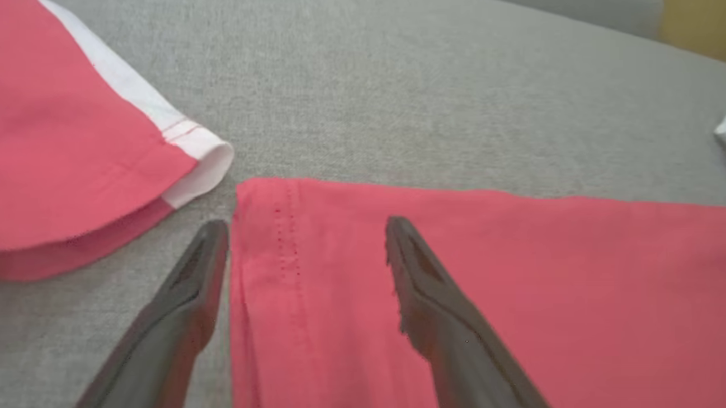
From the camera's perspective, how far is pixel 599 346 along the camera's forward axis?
151 millimetres

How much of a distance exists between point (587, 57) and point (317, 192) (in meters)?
0.23

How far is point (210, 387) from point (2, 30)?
13.7 centimetres

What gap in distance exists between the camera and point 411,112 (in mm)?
185

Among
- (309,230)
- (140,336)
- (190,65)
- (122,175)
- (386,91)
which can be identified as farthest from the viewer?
(386,91)

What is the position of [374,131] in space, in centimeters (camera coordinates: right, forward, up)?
(0.5, 17.1, 3.1)

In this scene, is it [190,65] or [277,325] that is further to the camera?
[190,65]

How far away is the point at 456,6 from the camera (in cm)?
26.3

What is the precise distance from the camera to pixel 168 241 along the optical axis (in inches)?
4.66

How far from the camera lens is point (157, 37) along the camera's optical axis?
16.1cm

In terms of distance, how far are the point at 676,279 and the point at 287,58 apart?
0.19 meters

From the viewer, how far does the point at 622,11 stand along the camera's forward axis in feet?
1.68

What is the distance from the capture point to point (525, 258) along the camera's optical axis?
6.32 inches

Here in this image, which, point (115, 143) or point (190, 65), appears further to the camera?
point (190, 65)

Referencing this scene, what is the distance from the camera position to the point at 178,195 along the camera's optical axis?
4.79 inches

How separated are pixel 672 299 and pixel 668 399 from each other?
4.3 cm

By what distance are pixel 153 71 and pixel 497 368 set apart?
0.15 metres

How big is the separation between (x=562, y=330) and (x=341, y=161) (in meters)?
0.10

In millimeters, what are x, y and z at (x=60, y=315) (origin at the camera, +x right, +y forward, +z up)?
(-82, 98, -31)

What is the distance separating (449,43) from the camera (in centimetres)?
22.9

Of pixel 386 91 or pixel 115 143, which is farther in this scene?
pixel 386 91

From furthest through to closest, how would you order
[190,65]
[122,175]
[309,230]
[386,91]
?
[386,91]
[190,65]
[309,230]
[122,175]

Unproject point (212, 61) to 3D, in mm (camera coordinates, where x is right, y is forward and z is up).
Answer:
(-64, 163, 61)
